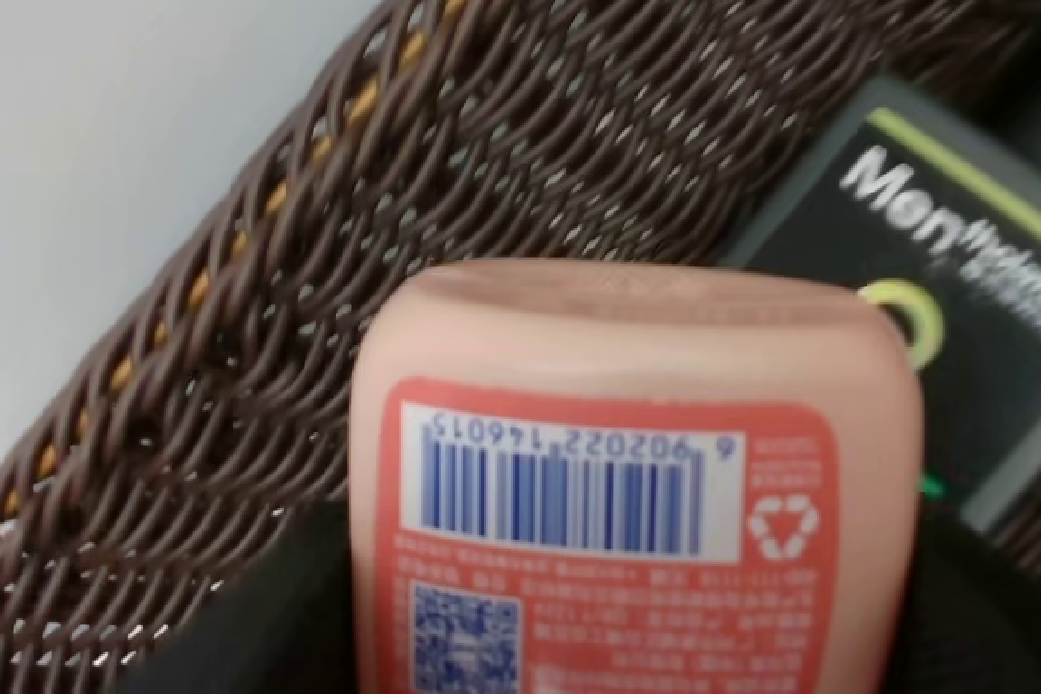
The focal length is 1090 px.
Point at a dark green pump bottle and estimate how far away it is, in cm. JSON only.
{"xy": [976, 317], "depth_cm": 17.4}
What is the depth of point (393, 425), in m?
0.097
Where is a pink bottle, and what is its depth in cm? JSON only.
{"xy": [633, 479], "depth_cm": 9.2}
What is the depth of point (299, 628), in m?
0.095
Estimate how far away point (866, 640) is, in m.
0.099
